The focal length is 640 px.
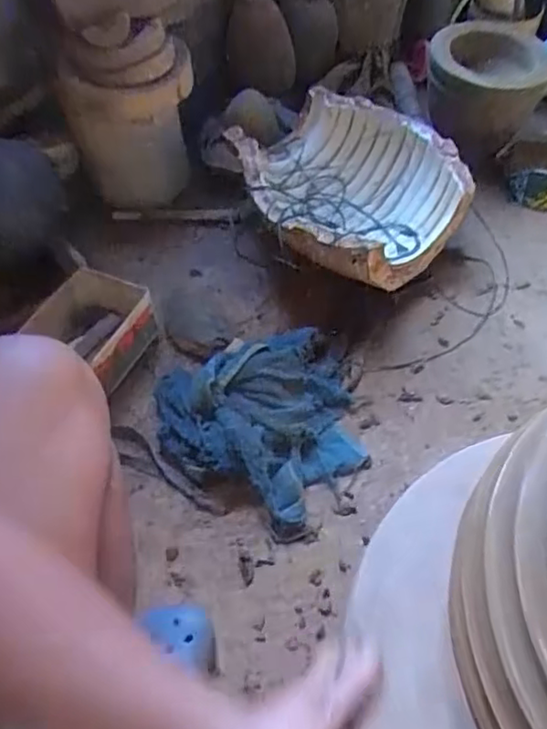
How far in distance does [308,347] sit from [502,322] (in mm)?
322

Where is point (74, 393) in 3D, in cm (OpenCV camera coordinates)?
(-14.8, 2.2, 48.8)

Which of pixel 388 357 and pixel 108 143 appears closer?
pixel 388 357

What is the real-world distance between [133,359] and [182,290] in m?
0.193

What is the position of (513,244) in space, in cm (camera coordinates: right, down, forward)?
(40.9, -20.5, 105.9)

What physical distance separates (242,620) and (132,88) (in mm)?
810

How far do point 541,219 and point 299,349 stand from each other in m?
0.521

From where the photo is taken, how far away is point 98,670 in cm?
39.0

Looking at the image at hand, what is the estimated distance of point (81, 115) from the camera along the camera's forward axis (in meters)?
1.009

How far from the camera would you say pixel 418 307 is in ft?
3.274

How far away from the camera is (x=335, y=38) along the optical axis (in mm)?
1422

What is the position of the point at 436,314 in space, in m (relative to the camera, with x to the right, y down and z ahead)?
(0.257, -0.079, 0.989)

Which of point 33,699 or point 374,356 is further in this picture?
point 374,356

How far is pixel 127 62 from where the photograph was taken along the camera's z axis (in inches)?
38.20

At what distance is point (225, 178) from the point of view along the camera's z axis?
3.544 ft

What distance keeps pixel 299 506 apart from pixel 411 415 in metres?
0.216

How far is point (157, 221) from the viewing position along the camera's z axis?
1134 millimetres

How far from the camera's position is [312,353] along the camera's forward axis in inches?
35.80

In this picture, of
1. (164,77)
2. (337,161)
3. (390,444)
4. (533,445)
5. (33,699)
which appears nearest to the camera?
(533,445)

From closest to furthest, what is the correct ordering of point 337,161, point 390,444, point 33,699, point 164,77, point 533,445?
point 533,445, point 33,699, point 390,444, point 164,77, point 337,161

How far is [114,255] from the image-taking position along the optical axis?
1078 mm

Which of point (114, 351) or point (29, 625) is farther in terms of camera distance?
point (114, 351)

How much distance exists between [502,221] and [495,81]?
22.7cm
